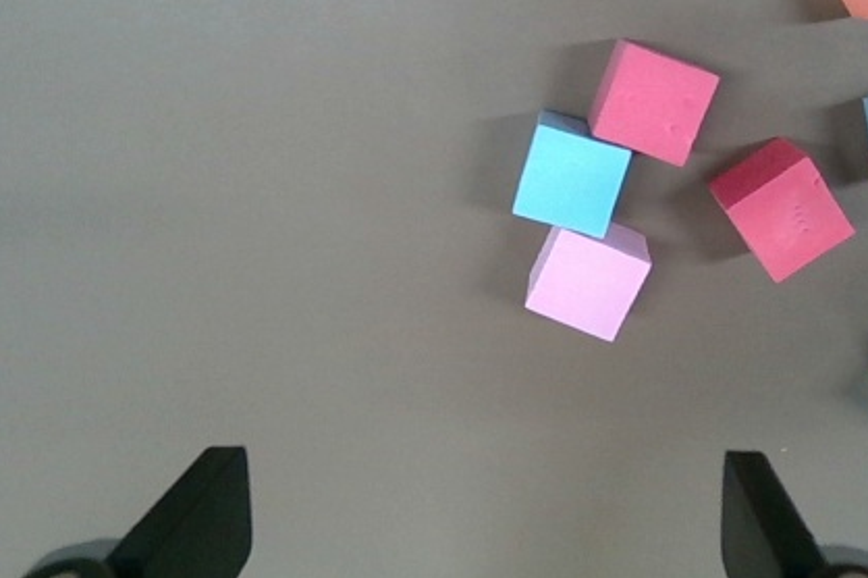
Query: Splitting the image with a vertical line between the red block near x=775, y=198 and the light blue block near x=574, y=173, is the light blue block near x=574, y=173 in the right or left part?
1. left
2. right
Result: 1.
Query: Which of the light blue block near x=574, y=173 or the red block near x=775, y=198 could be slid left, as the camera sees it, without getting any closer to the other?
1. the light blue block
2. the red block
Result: 1.
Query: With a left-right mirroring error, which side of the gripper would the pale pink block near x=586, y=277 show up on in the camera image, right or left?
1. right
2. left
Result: 2.
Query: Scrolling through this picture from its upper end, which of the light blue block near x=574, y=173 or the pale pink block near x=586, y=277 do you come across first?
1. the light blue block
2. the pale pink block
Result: 1.
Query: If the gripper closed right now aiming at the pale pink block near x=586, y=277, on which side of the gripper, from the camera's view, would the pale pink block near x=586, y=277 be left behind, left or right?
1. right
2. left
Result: 1.
